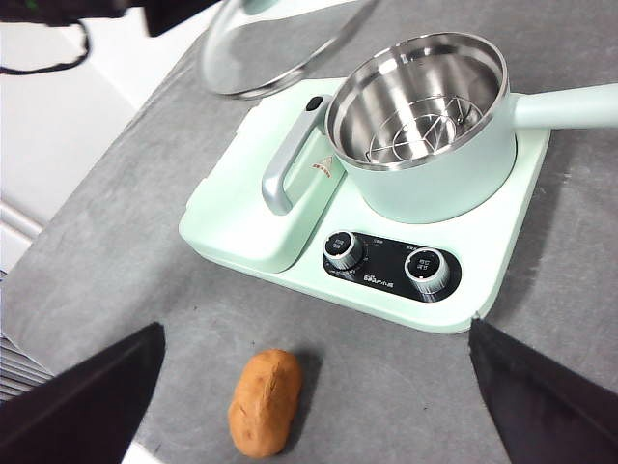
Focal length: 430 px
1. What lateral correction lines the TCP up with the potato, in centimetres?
4.5 cm left.
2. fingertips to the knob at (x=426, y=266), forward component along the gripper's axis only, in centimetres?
21.7 cm.
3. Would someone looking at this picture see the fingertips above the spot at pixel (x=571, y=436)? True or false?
True.
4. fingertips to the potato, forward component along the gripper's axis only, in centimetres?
19.6 cm.
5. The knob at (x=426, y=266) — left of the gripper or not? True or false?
False.
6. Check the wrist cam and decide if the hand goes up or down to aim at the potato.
Down.
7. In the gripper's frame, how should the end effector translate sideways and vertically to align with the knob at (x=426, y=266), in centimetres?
8.9 cm right and 8.4 cm down.
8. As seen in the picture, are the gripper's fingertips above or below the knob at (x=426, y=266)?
Below.
